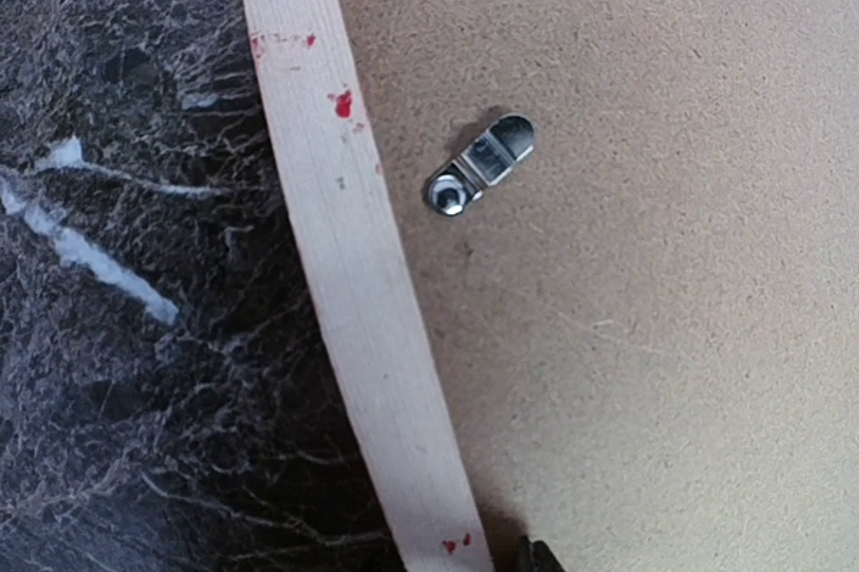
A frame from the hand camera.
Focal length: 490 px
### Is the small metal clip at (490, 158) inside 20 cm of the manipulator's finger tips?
Yep

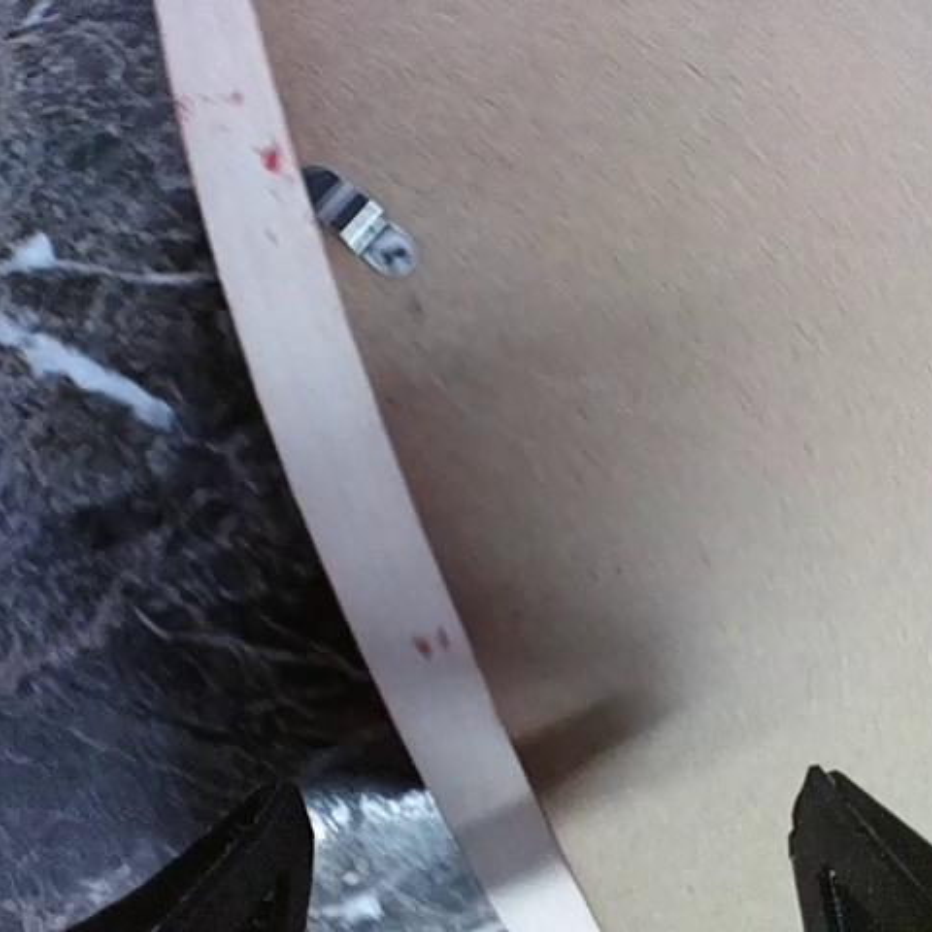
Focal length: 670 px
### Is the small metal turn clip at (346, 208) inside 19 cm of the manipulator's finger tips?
Yep

